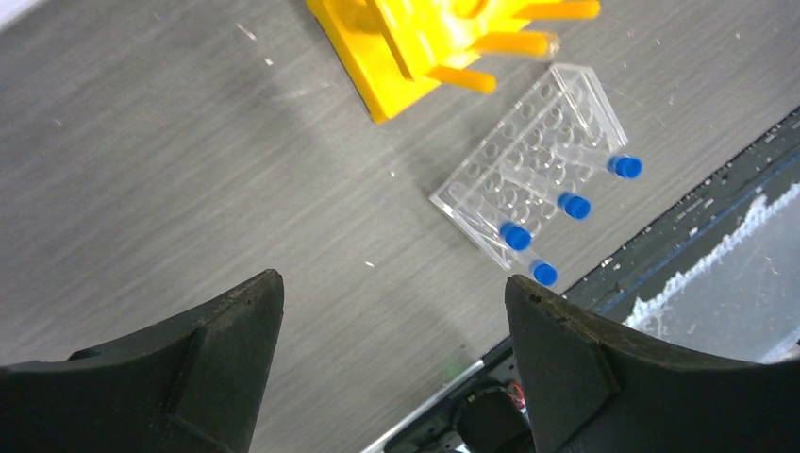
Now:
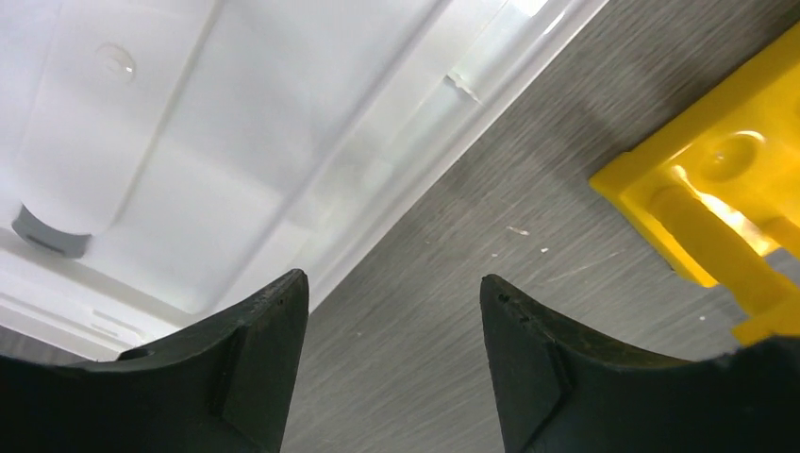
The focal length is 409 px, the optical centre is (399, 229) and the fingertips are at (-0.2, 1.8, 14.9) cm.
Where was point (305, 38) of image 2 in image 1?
out of view
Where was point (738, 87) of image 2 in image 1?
out of view
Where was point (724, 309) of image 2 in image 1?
[407, 166]
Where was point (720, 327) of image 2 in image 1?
[405, 187]
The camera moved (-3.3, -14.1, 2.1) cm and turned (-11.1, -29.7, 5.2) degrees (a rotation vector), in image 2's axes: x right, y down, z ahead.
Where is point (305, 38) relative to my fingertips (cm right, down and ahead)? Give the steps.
In image 1: out of view, so can't triangulate
Estimated depth ≈ 13.3 cm
Right of the camera = (x − centre x) × depth / focal length = (305 − 399) × 13.3 / 409 = -3.1 cm
Down from the camera = (y − centre y) × depth / focal length = (38 − 229) × 13.3 / 409 = -6.2 cm
From the fingertips = (right, down, depth) − fingertips = (-3.1, -6.2, 13.3) − (-0.2, 1.8, 14.9) = (-2.9, -8.0, -1.6) cm
If I closed now, would that point be between the fingertips? no
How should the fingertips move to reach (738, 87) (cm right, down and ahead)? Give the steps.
In image 1: out of view, so can't triangulate
Estimated depth ≈ 13.7 cm
Right of the camera ≈ 11.5 cm
Down from the camera ≈ -4.8 cm
From the fingertips = (right, down, depth) − fingertips = (11.5, -4.8, 13.7) − (-0.2, 1.8, 14.9) = (11.7, -6.6, -1.2) cm
If I closed now, would that point be between the fingertips? no
